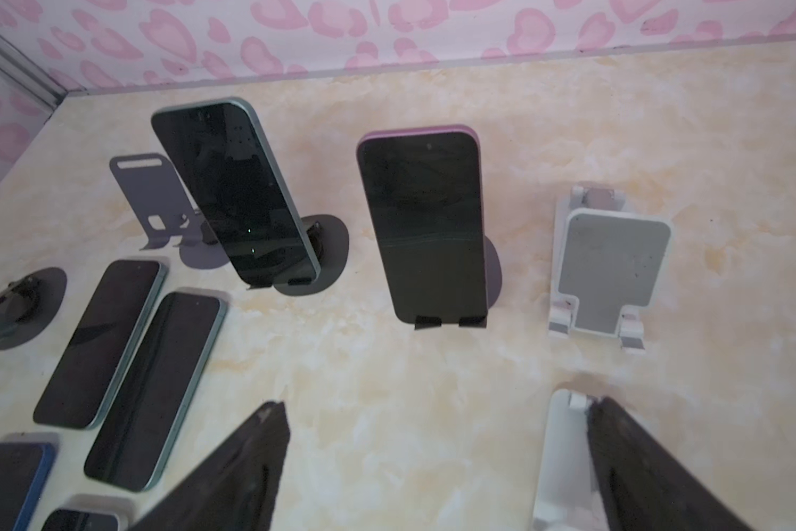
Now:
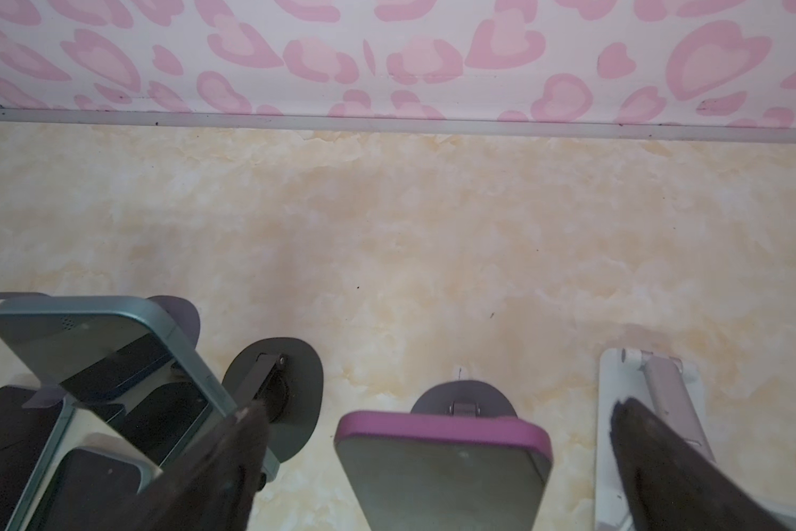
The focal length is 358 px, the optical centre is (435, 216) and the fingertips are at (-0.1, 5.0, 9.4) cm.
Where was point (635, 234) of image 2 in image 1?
[587, 121]
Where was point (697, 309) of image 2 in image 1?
[634, 166]
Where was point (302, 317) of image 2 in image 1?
[331, 201]
